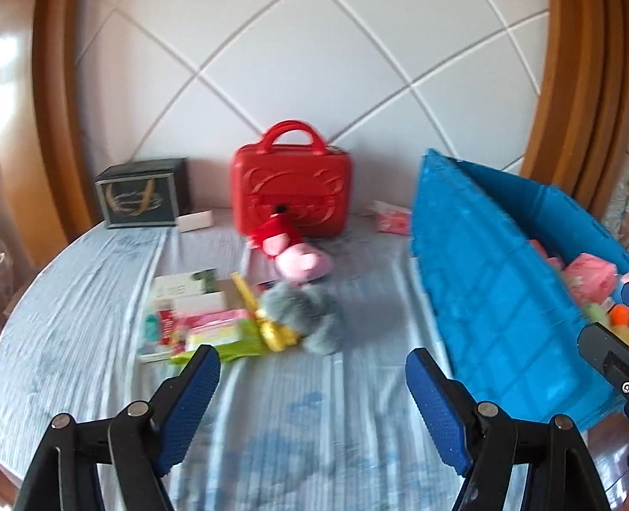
> Along the viewing direction, how far away is the surface at <211, 231>?
It's about 77.1 centimetres away.
> From where this photo was taken, how far away is the surface at <498, 198>?
It's about 59.7 centimetres away.
> distance from the surface at <498, 198> to the surface at <211, 231>?
Approximately 75.5 centimetres.
> The surface at <185, 413> vs the surface at <426, 319>: is the first one nearer the camera? Reply YES or NO.
YES
